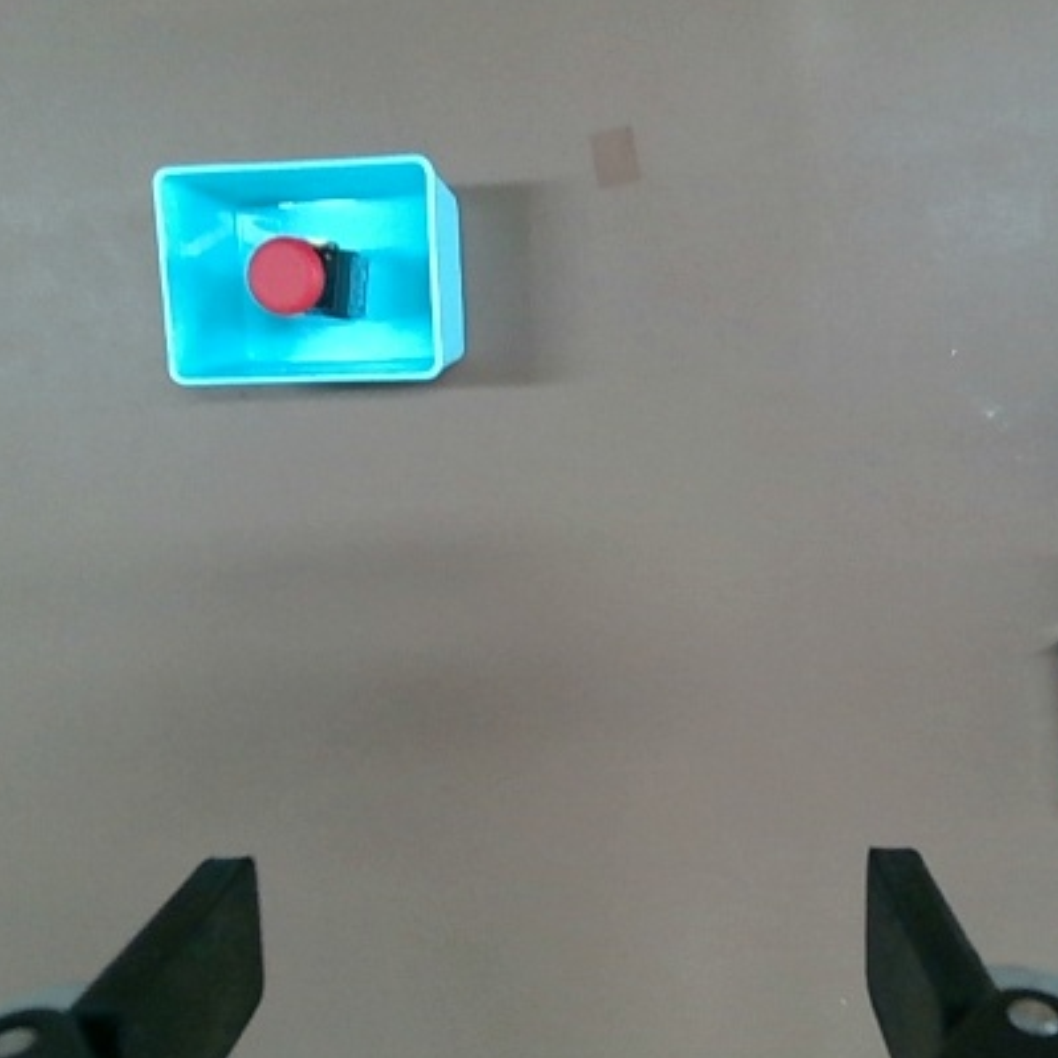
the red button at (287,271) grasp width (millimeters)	37
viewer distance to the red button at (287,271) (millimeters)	499
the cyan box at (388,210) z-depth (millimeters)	569
